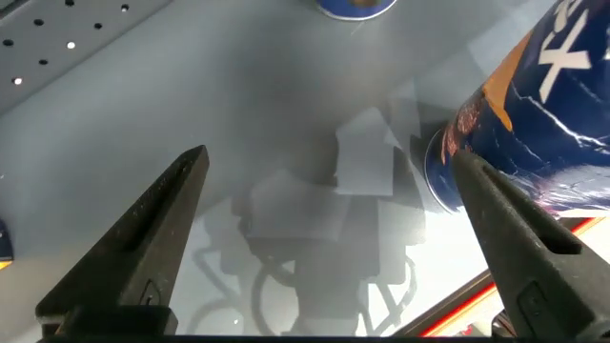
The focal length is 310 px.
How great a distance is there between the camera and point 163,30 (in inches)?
8.84

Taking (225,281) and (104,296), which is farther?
(225,281)

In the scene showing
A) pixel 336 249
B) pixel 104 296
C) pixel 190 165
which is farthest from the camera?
pixel 336 249

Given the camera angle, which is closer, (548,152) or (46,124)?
(548,152)

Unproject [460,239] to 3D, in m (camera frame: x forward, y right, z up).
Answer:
(0.171, 0.087, -0.033)

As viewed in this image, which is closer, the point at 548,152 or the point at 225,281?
the point at 548,152

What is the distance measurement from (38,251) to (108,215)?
0.166 ft

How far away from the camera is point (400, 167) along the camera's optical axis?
183 mm

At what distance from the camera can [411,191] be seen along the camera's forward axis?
18.0 centimetres

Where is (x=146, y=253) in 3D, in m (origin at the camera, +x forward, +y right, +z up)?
(0.079, -0.039, -0.019)

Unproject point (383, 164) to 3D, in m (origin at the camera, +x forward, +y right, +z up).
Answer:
(0.185, 0.048, 0.009)

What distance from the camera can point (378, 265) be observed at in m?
0.17

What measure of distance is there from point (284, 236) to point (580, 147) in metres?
0.14

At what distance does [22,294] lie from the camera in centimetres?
19.6

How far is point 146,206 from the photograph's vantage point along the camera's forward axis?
0.303 ft

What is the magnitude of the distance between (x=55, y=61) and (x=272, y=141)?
0.18 m

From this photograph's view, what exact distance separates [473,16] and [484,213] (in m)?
0.16

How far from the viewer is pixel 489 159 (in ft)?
0.37

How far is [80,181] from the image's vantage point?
20.9 cm

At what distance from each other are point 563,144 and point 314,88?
145mm

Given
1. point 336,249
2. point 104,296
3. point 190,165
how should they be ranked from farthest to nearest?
point 336,249, point 190,165, point 104,296

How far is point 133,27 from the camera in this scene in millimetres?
229

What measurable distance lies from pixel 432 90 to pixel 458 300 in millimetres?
123
